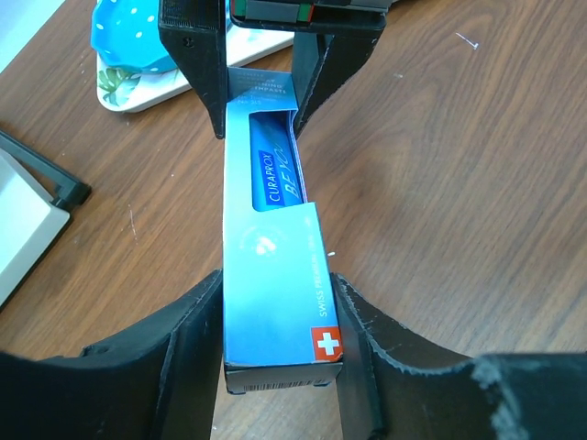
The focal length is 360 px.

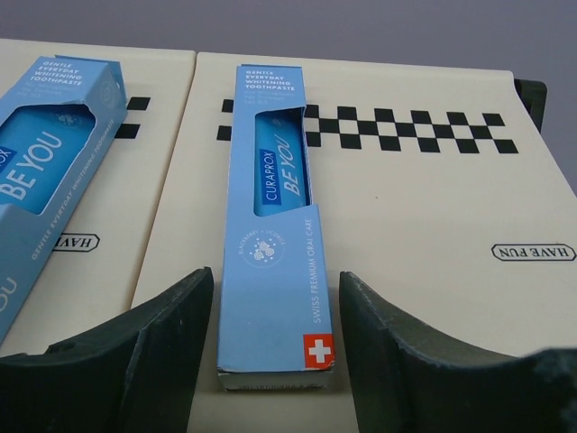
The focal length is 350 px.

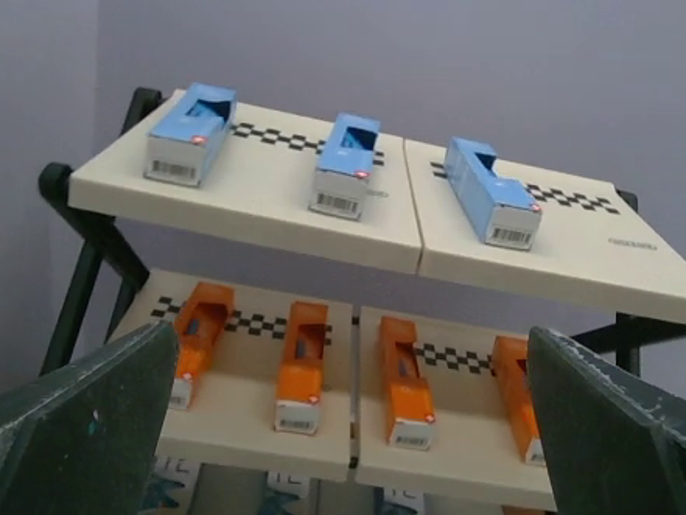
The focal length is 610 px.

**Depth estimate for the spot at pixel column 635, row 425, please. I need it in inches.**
It's 3.4 inches away.

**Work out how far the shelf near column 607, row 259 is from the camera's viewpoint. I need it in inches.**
That's 17.6 inches.

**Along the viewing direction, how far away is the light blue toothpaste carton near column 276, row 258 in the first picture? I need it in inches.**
Maybe 5.1 inches.

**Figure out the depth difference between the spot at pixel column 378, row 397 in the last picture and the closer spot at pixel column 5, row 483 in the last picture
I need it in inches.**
The gap is 19.1 inches.

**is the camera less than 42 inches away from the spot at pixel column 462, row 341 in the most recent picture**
yes

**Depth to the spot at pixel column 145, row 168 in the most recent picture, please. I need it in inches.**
That's 15.7 inches.

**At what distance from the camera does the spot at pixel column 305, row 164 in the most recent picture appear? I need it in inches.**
Around 19.8 inches.

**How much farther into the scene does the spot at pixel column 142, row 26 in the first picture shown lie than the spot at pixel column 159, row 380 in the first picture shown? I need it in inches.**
Estimated 13.1 inches.

